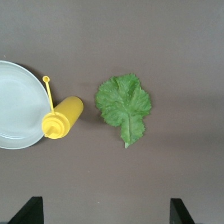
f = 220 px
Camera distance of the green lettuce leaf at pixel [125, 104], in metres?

0.470

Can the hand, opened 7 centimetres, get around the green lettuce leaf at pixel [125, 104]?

No

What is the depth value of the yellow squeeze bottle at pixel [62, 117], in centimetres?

35.8

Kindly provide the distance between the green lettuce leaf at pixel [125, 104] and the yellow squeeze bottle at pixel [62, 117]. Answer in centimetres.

15.6

